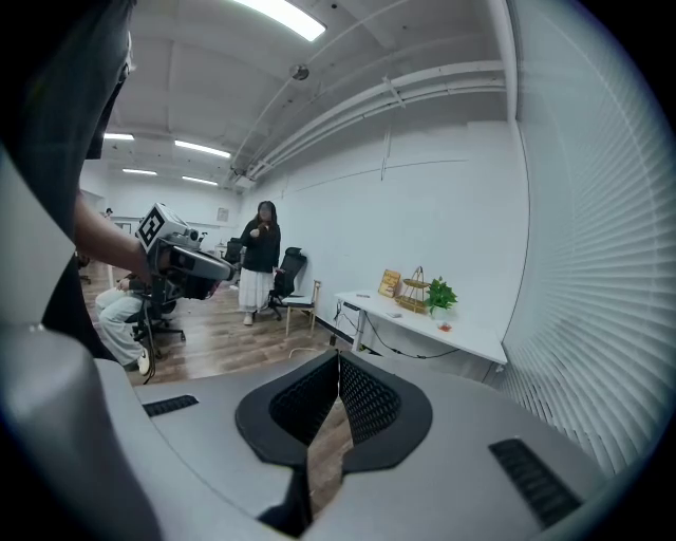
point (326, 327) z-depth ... 2.20 m
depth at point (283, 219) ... 3.15 m
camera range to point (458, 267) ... 1.15 m
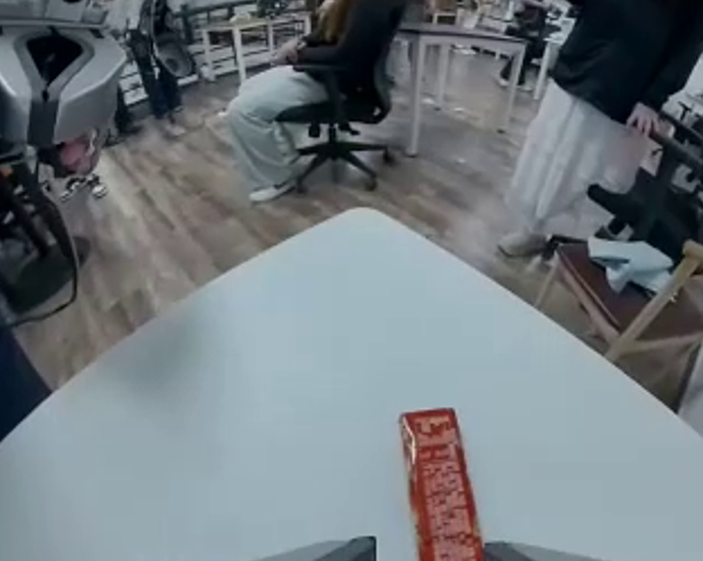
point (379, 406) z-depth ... 0.16 m
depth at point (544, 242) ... 1.43 m
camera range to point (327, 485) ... 0.13 m
